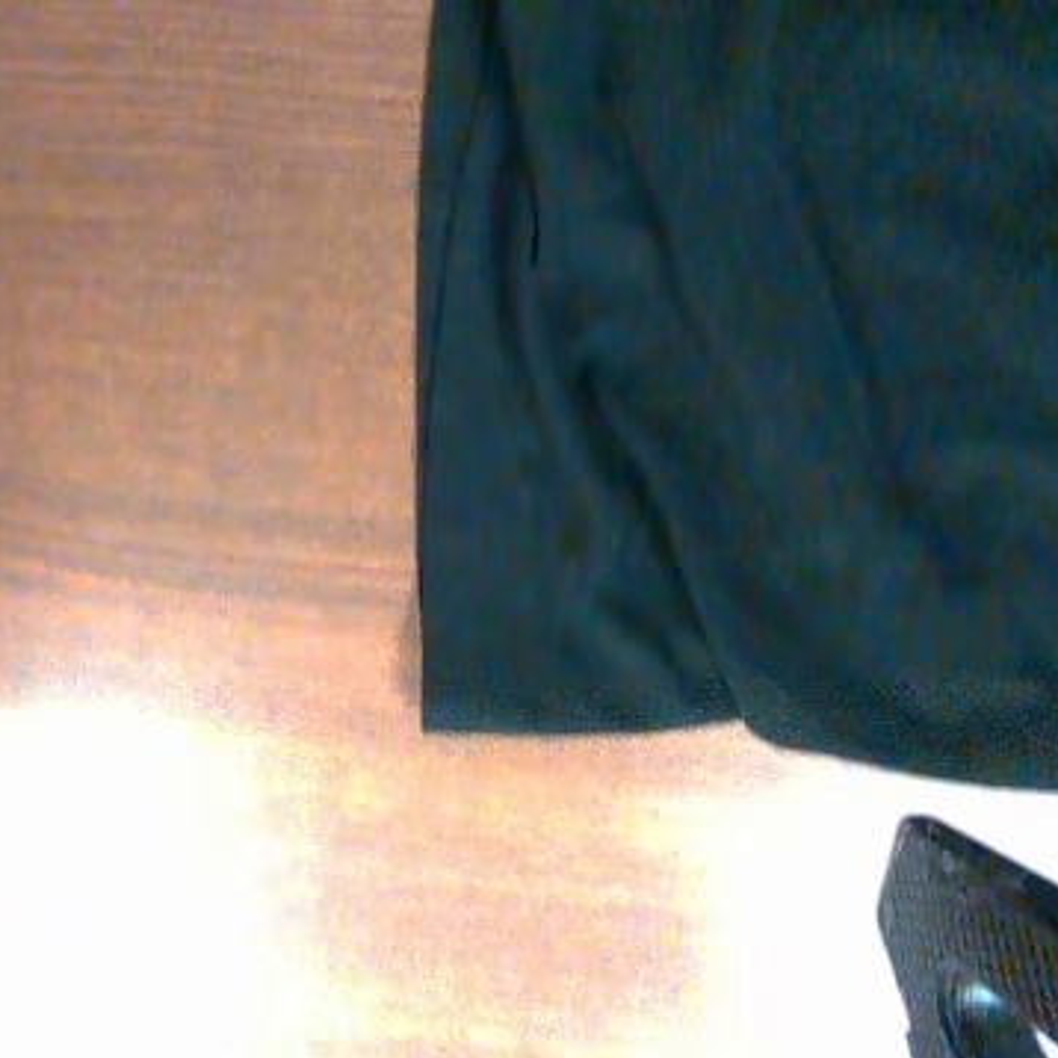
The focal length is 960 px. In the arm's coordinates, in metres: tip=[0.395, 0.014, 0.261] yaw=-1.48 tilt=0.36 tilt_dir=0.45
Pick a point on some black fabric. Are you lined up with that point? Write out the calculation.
Black fabric: pixel (891, 270)
Where the gripper would land: (516, 540)
Offset right in the image ≈ 0.127 m
Offset up in the image ≈ 0.097 m
Image right, in the arm's axes = (cos(yaw), sin(yaw)) = (cos(-1.48), sin(-1.48)) = (0.091, -0.996)
Image up, in the arm's axes = (-sin(yaw), cos(yaw)) = (0.996, 0.091)
Move = offset right * image right + offset up * image up = 0.127 * (0.091, -0.996) + 0.097 * (0.996, 0.091) = (0.108, -0.118) m
Target = tip + move = (0.395, 0.014) + (0.108, -0.118) = (0.503, -0.104) m
Length of the move = sqrt(0.108^2 + (-0.118)^2) = 0.160 m
Lined up (within 0.02 m)? 0.160 >= 0.02, so no
